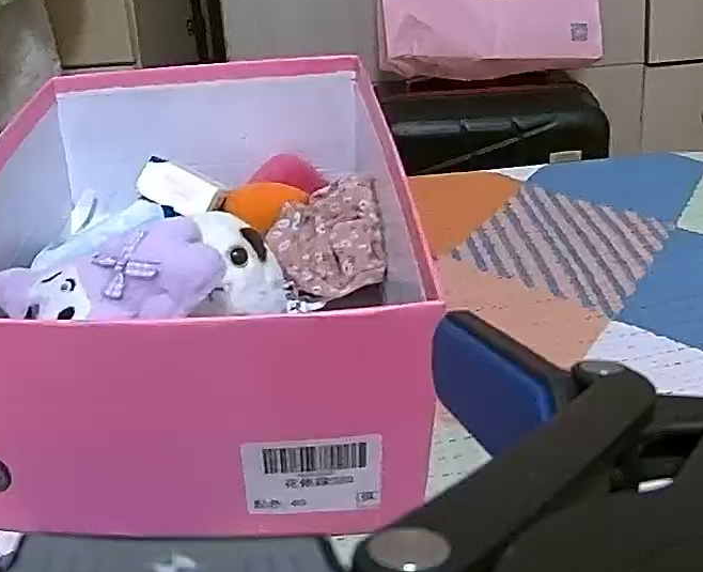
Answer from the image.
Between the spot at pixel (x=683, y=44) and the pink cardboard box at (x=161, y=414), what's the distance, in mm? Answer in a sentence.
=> The Euclidean distance from the spot at pixel (x=683, y=44) to the pink cardboard box at (x=161, y=414) measures 1225 mm.
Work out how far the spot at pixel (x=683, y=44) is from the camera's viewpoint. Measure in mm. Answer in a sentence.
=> The estimated depth of the spot at pixel (x=683, y=44) from the camera is 1223 mm.
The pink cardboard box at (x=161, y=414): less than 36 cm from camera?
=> yes
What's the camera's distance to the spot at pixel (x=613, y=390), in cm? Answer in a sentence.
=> The spot at pixel (x=613, y=390) appears at a camera distance of 9.7 cm.
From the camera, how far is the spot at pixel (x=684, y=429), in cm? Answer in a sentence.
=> From the lens, the spot at pixel (x=684, y=429) is about 9.6 cm away.
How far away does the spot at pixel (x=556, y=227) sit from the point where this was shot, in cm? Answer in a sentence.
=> From the viewpoint of this photo, the spot at pixel (x=556, y=227) is 51.5 cm away.
